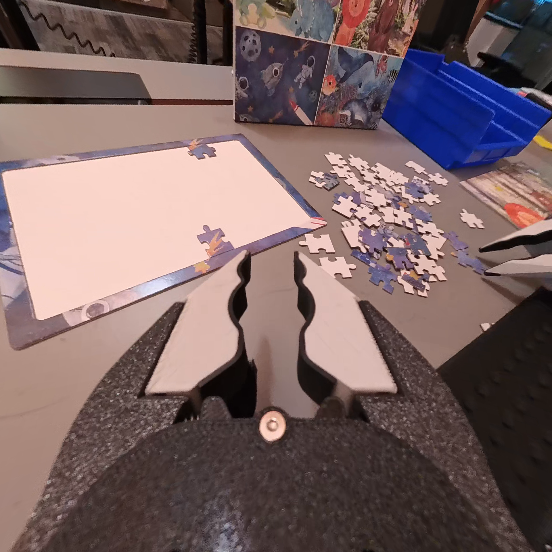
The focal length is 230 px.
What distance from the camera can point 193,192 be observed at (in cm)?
27.5

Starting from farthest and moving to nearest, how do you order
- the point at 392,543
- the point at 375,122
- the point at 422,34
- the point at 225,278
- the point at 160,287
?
the point at 422,34, the point at 375,122, the point at 160,287, the point at 225,278, the point at 392,543

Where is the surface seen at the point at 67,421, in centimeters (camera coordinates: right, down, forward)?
(-12.8, 8.9, 14.2)

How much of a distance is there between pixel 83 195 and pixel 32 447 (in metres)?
0.219

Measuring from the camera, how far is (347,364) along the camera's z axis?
6.9 cm

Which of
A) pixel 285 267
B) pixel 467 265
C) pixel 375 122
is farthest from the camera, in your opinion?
pixel 375 122

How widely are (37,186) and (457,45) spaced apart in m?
1.019

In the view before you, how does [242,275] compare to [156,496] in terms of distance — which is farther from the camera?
[242,275]

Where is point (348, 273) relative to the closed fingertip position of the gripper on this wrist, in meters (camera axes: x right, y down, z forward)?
(0.079, 0.011, 0.100)

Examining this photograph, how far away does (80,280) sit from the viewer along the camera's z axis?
0.625 feet

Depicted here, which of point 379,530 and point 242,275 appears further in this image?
point 242,275

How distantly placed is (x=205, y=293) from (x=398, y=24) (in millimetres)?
539

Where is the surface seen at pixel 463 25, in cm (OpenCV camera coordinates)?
(94.6, -126.2, 116.7)

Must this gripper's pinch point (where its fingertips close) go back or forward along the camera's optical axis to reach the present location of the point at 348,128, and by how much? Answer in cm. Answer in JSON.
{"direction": "forward", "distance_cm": 31.1}

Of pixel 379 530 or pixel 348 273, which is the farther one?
pixel 348 273

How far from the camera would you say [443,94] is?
41.0cm

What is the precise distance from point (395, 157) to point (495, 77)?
136.7 cm

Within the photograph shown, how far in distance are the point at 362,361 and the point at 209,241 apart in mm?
203

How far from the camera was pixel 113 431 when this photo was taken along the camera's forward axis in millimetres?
54

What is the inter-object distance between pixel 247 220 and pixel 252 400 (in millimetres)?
184

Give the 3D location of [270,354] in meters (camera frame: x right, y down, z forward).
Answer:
(-0.004, 0.064, 0.190)

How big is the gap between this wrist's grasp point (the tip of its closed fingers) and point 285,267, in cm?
9.0

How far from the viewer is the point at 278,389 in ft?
0.580

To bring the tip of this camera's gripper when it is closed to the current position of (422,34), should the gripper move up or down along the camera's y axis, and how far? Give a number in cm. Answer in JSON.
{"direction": "up", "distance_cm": 108.9}

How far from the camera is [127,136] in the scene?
30.7 cm

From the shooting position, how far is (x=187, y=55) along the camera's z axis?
227.3 centimetres

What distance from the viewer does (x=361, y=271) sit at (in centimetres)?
26.0
